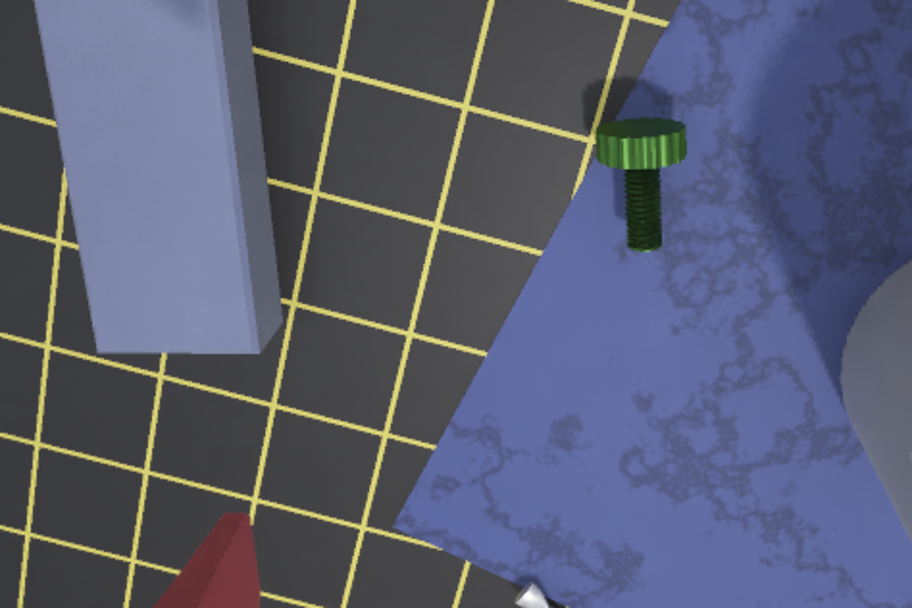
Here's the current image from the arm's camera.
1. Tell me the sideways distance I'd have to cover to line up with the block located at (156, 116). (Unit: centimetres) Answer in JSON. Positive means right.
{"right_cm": -8.5}
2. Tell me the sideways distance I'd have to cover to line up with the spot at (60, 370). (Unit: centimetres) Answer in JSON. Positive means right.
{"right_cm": -12.6}
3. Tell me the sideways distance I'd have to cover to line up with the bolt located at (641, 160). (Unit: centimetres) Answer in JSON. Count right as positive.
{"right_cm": 1.5}
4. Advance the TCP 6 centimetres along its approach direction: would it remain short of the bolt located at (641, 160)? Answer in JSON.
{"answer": true}
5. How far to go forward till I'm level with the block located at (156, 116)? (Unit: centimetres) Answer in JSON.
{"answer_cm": 10.7}
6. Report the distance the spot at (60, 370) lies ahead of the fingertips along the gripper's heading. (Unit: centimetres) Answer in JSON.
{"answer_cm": 12.6}
